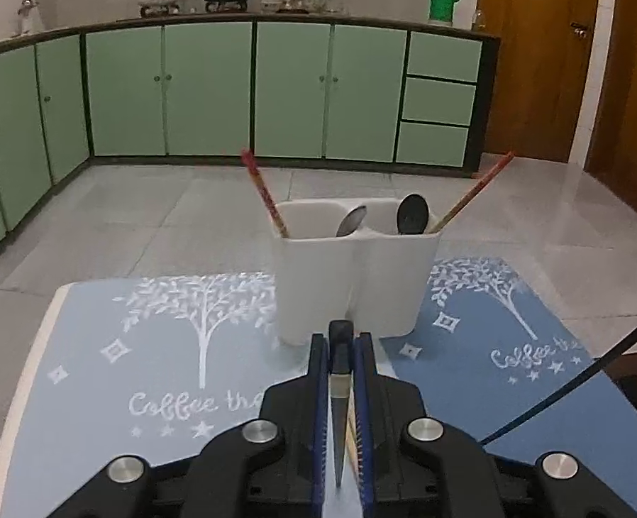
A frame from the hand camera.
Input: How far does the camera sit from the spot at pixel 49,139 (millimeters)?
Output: approx. 1686 millimeters
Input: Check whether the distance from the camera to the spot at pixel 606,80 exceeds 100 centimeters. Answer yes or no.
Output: yes
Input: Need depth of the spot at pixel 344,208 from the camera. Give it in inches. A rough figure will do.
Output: approx. 16 inches
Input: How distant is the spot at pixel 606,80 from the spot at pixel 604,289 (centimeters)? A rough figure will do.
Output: approx. 172 centimeters
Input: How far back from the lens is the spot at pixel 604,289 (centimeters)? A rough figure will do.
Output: approx. 139 centimeters
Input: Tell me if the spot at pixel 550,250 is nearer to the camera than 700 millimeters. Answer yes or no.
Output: no
